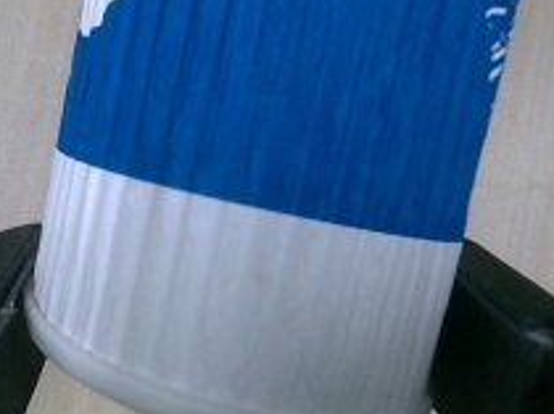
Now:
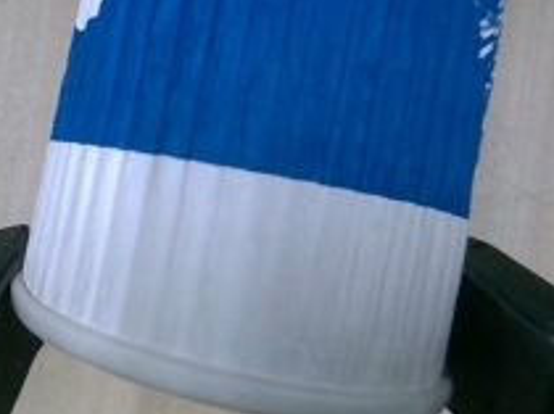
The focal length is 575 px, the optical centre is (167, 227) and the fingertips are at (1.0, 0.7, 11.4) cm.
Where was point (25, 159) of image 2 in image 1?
[45, 125]
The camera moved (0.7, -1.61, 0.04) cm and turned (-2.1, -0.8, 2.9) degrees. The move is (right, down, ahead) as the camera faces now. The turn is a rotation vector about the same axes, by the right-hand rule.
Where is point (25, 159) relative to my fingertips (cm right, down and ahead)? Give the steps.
Same point in image 1: (45, 125)
Lens distortion: small
With the camera's turn undone = (45, 125) rotated by (2.1, 0.8, -2.9) degrees = (47, 110)
Shift in y = 110 - 159 = -49 px
Pixels from centre = 110 - 227 = -117 px
Depth = (focal length × move down - pixels from centre × move ahead) / shift = (575 × (-1.61) - (-117) × 0.04) / (-49) = (-925.75 - (-4.68)) / (-49) = -921.07 / (-49) = 18.8 cm
Right of the camera = (x - centre x) × depth / focal length = (25 - 167) × 18.8 / 575 = -4.6 cm
Down from the camera = (y - centre y) × depth / focal length = (159 - 227) × 18.8 / 575 = -2.2 cm
From the fingertips = (right, down, depth) - fingertips = (-4.6, -2.2, 18.8) - (1.0, 0.7, 11.4) = (-5.6, -2.9, 7.4) cm
Between the fingers? no
